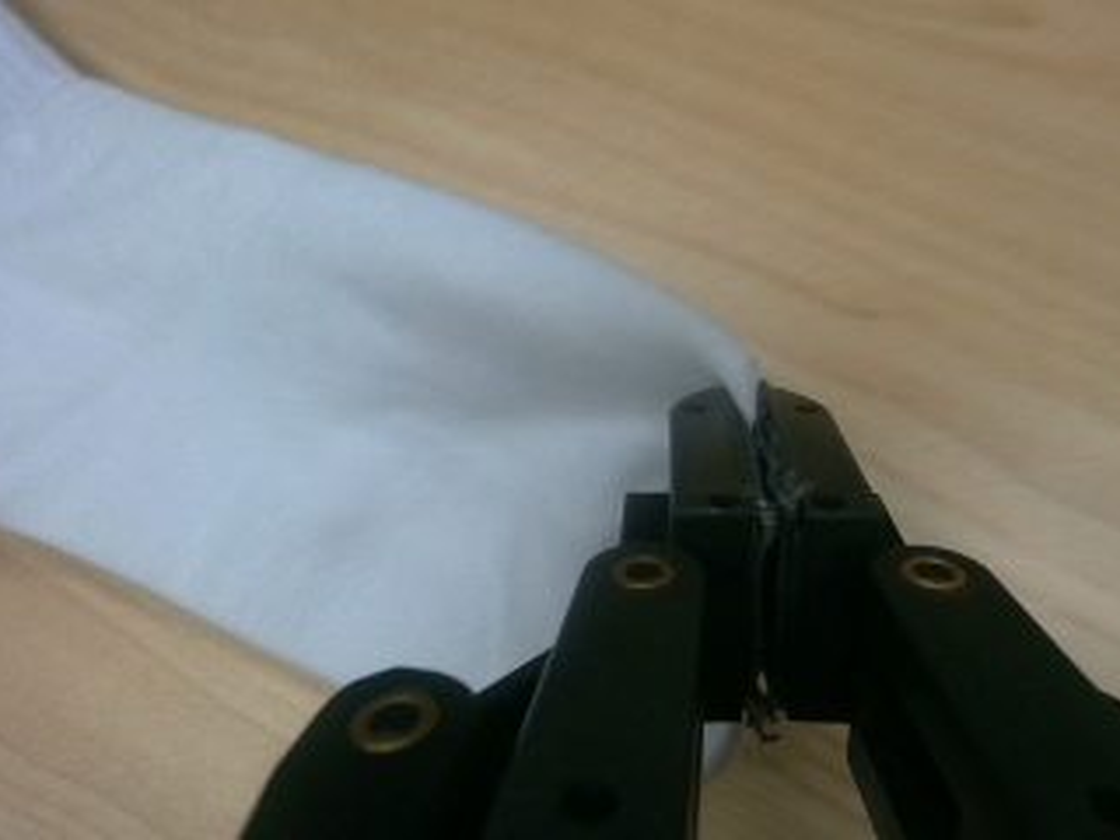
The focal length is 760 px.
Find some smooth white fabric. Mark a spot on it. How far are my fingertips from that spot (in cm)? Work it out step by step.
Where the fingertips would meet: pixel (727, 463), depth ≈ 11.2 cm
Smooth white fabric: pixel (299, 390), depth ≈ 13.4 cm
Ahead = object depth − fingertip depth = 13.4 − 11.2 = 2.2 cm
Right of the fingertips ≈ -7.4 cm
Down from the fingertips ≈ -1.2 cm
Total distance = √(ahead² + right² + down²) = √(2.2² + (-7.4)² + (-1.2)²) = 7.8 cm
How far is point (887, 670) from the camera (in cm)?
6.9
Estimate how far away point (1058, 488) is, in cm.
13.9
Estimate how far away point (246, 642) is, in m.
0.128
